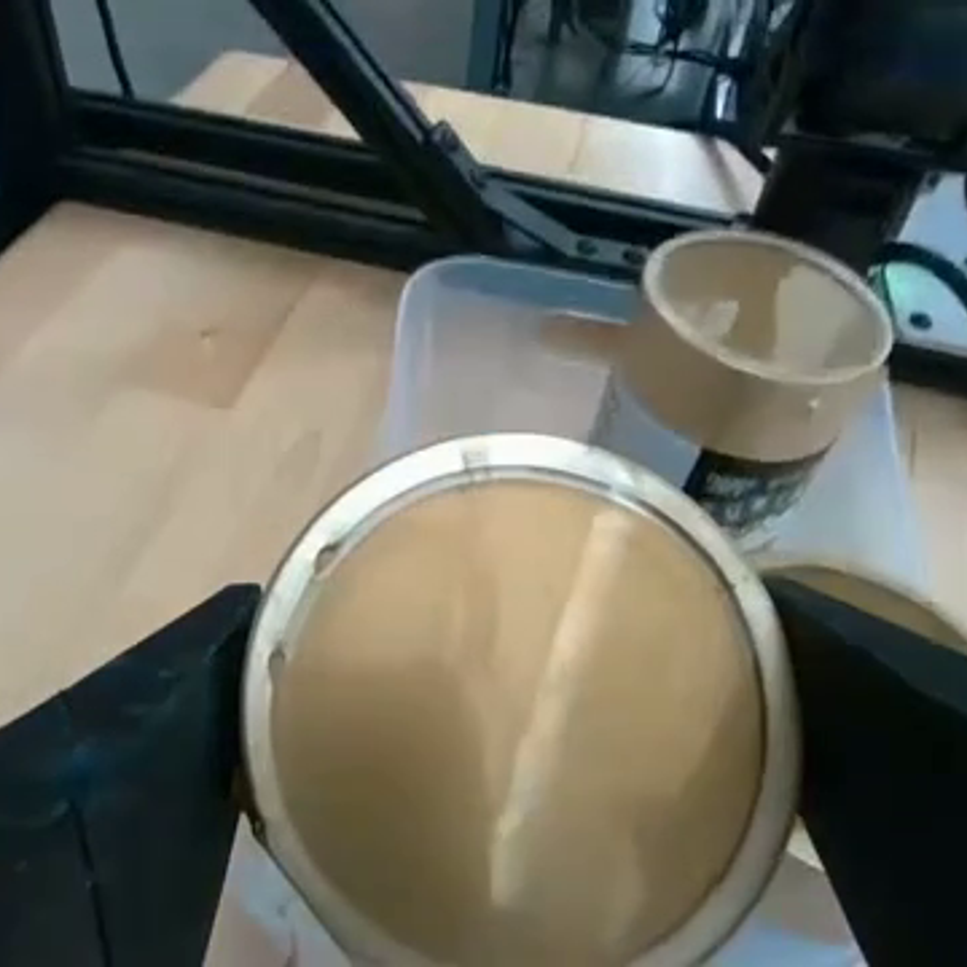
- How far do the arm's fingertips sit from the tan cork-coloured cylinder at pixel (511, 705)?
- 0.018 meters.
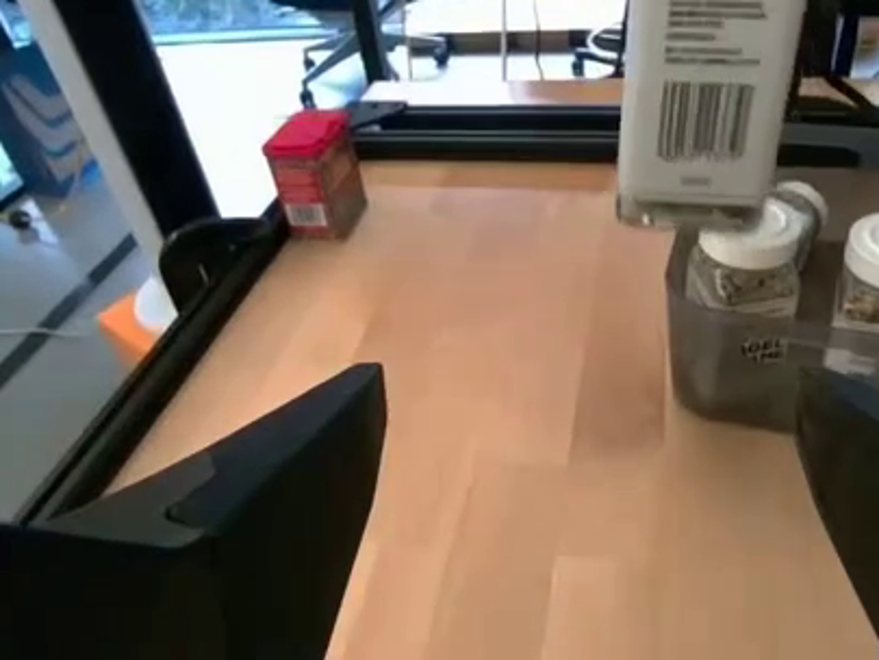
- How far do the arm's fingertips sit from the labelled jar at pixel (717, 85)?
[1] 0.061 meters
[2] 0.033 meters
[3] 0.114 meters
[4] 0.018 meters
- [3] 0.114 meters
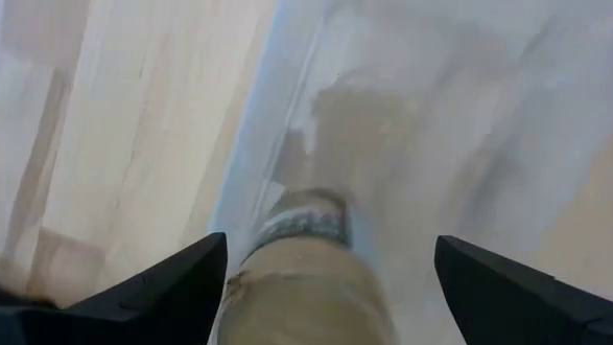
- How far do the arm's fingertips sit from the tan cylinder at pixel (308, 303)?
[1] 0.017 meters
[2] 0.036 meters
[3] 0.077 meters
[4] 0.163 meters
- [1] 0.017 meters
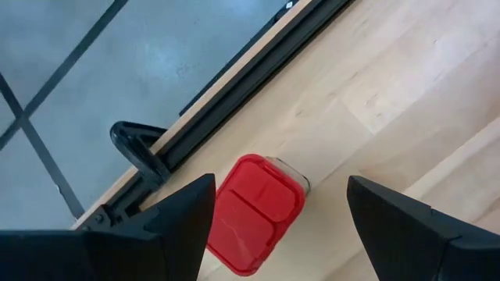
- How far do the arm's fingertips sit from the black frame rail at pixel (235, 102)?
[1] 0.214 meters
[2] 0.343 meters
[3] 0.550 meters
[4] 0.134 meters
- [4] 0.134 meters
